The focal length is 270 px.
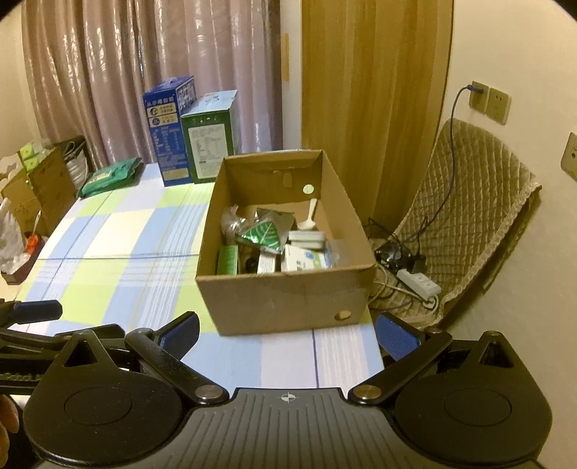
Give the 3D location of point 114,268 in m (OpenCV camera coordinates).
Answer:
(-0.362, 0.039, 0.484)

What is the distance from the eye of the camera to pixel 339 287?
31.8 cm

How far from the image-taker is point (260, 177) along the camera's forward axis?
1.855 feet

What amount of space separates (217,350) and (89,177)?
0.804m

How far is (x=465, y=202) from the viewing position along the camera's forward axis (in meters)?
0.641

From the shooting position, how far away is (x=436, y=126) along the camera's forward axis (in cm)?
79.3

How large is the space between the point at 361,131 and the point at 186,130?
0.546 metres

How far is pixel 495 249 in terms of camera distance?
52.4cm

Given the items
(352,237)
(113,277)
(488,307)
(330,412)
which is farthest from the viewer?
(488,307)

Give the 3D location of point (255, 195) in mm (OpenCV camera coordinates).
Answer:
(-72, -122, 597)

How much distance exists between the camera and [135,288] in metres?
0.447

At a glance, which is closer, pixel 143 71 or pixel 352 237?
pixel 352 237

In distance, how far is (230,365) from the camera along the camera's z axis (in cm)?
34.5

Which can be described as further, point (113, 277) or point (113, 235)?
point (113, 235)

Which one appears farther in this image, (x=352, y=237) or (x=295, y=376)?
(x=352, y=237)

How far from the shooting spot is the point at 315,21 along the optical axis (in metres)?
0.553

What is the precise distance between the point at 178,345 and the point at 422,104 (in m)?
0.972

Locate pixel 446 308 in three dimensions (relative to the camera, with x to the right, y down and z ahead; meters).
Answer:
(0.486, 0.180, 0.712)

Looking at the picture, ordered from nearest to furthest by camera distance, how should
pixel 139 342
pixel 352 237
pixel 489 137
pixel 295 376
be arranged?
1. pixel 139 342
2. pixel 295 376
3. pixel 352 237
4. pixel 489 137

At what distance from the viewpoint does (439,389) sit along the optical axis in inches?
2.07

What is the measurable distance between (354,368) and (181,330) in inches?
11.81

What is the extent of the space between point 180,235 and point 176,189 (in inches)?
8.05

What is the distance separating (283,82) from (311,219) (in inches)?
36.70
